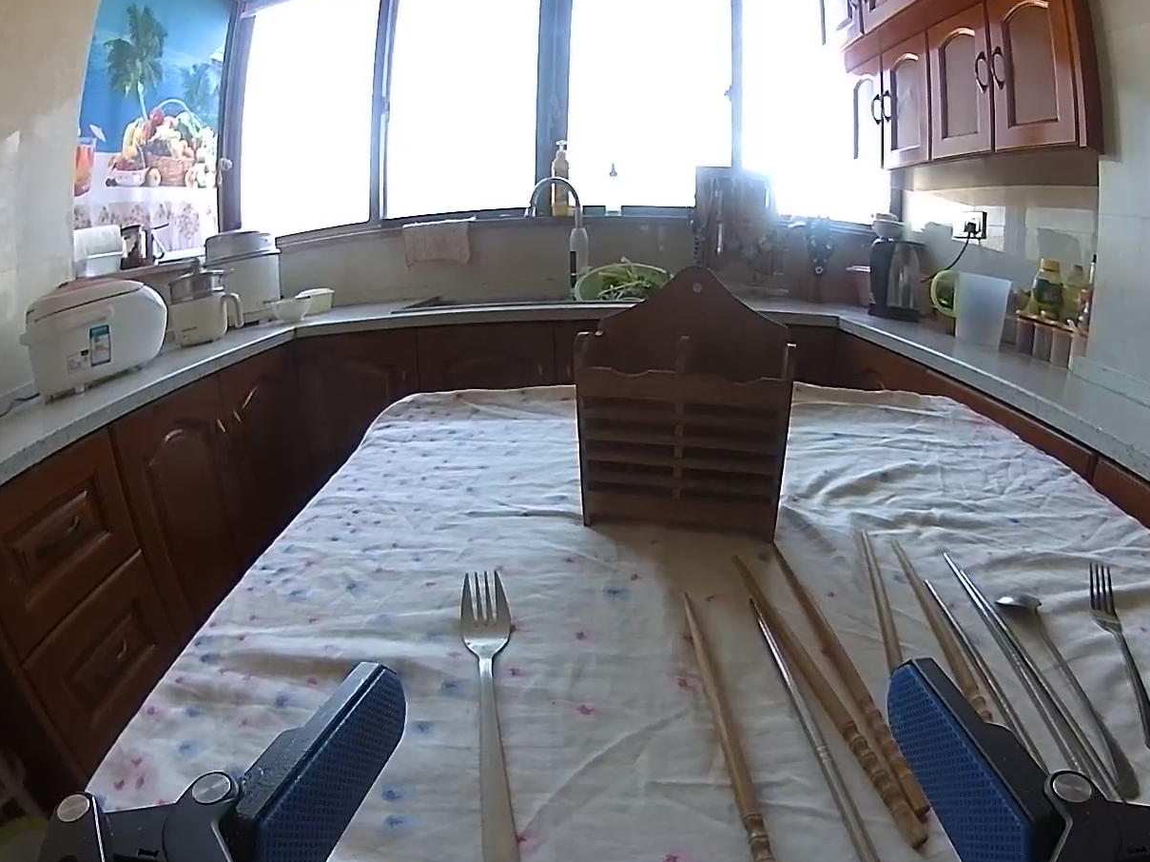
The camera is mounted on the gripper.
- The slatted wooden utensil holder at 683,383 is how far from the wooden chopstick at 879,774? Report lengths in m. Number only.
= 0.266
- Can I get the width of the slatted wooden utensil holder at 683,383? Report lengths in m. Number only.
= 0.145
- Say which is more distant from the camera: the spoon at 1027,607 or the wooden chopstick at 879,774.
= spoon
